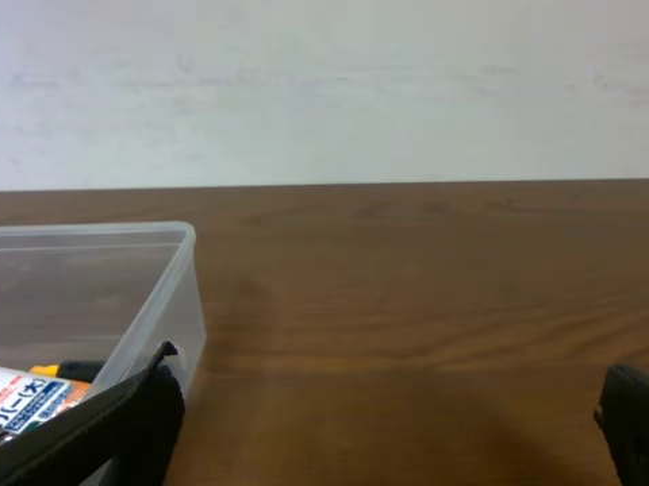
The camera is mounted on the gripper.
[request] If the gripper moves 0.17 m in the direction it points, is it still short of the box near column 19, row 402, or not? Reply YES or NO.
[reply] NO
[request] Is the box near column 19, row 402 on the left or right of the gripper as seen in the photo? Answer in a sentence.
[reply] The box near column 19, row 402 is positioned to the gripper's left.
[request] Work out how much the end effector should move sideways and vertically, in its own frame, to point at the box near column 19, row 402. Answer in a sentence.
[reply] It's 0.211 m left and 0.117 m down.
